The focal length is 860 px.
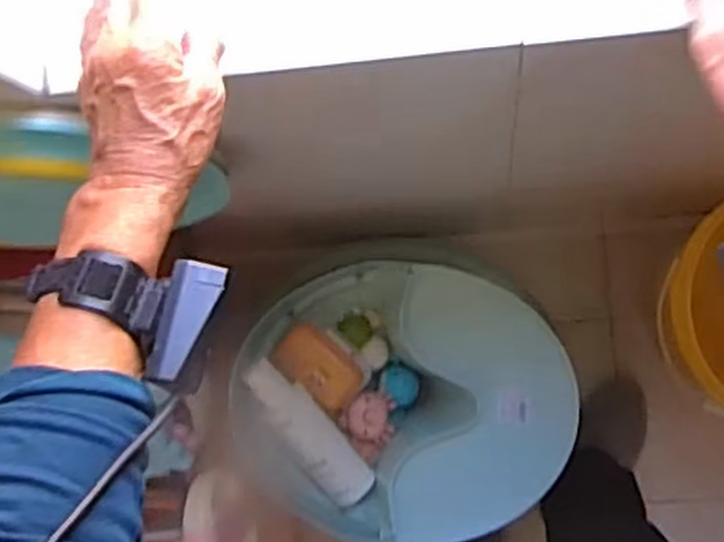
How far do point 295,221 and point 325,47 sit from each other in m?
0.892

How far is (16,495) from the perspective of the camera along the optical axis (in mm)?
393

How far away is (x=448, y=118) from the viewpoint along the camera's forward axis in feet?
4.601

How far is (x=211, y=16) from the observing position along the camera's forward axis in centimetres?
52.1

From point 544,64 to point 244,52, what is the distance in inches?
36.61

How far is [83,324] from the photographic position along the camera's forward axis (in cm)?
44.5

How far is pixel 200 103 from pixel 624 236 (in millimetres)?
1039

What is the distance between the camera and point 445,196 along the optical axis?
144.6cm

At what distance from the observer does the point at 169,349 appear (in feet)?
1.500

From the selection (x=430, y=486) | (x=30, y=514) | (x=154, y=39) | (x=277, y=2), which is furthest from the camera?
(x=430, y=486)

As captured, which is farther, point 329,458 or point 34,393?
point 329,458

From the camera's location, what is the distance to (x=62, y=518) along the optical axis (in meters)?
0.394

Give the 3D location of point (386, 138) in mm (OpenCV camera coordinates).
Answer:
(39, -218, 1406)

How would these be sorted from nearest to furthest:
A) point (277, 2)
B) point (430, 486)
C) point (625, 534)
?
point (277, 2) < point (430, 486) < point (625, 534)

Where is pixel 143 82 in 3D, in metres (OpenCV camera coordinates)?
(-0.121, -0.104, 0.473)

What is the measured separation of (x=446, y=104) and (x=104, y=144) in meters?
0.967

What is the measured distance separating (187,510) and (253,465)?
10.7cm

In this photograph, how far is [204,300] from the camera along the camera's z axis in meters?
0.463

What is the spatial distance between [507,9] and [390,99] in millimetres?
852

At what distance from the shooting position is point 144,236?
1.560 ft

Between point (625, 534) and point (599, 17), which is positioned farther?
point (625, 534)

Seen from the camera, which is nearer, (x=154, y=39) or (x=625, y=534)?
(x=154, y=39)

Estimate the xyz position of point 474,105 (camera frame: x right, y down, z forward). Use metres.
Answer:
(0.181, -0.270, 1.390)
